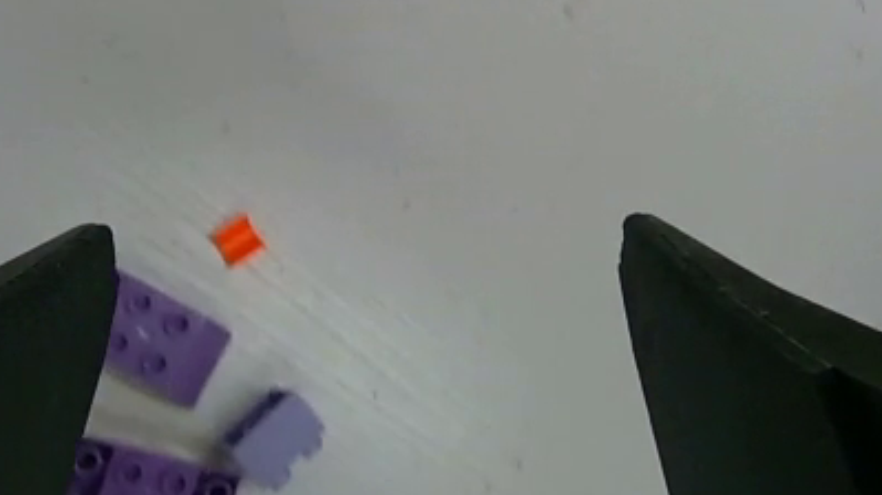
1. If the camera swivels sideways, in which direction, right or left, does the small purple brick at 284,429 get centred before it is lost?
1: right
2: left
2
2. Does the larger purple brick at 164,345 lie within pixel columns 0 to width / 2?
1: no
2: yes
2
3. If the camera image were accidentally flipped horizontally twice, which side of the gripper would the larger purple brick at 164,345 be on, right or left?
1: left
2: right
1
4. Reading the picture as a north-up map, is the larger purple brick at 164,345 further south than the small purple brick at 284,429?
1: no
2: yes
1
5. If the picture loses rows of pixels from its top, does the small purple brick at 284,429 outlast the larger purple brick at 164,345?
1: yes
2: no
1
